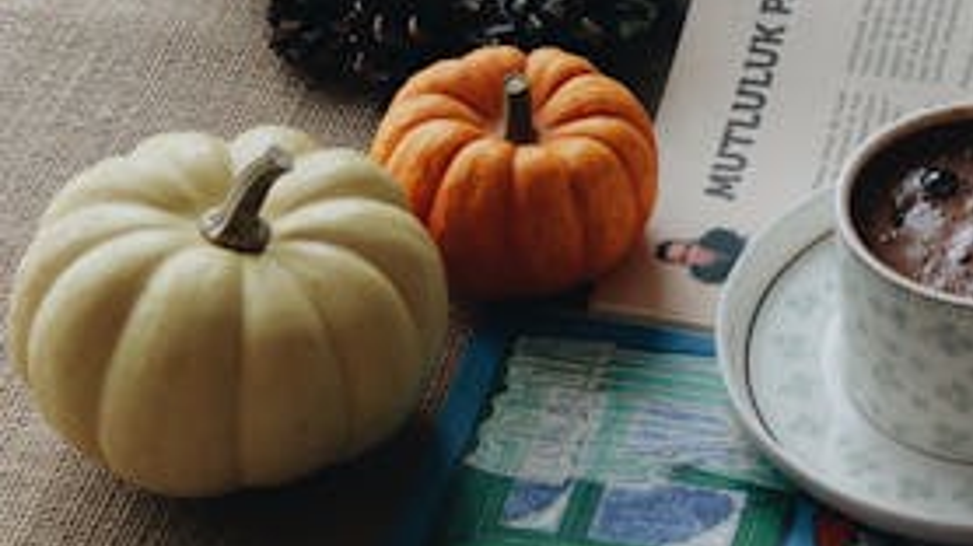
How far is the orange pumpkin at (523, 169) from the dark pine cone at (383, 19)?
86 millimetres.
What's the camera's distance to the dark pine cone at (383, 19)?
887 millimetres.
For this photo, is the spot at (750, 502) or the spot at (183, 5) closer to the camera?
The spot at (750, 502).
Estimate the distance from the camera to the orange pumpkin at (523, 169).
824 millimetres.
